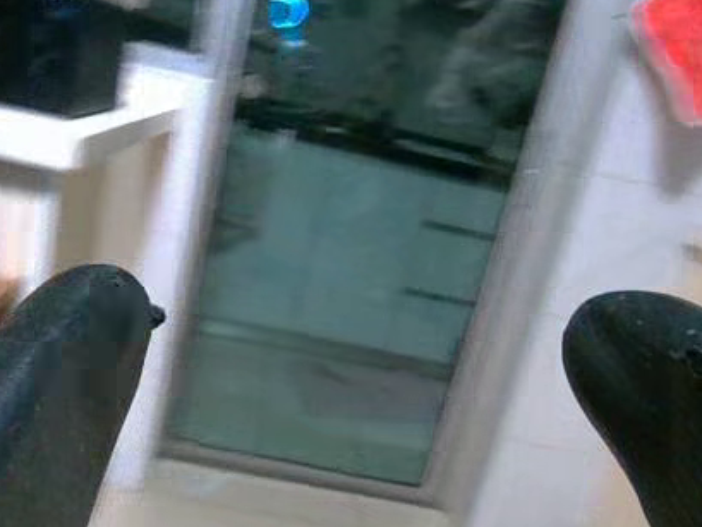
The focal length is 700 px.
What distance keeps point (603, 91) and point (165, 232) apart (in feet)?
2.36

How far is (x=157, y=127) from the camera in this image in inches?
39.26

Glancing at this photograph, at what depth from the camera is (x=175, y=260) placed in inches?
46.17

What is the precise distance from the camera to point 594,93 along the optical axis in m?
1.03

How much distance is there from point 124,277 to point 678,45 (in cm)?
100.6

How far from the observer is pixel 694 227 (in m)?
1.03

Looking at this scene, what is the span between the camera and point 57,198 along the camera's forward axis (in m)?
0.68

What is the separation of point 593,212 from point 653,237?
0.314 ft

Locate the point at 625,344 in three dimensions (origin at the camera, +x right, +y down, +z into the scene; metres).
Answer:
(0.034, 0.010, 0.087)

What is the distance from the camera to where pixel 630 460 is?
0.298 feet

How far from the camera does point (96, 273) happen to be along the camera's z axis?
87mm

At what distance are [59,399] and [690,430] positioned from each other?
6.8 centimetres

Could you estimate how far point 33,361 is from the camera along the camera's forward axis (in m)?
0.07

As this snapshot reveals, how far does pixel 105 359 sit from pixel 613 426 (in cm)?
6.6

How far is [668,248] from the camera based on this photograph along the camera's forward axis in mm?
1037

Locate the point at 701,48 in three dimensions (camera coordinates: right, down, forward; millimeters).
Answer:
(460, -283, 928)

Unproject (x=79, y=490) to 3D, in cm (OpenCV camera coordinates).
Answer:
(-3.1, 2.6, 7.7)

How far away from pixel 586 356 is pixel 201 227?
3.906 ft
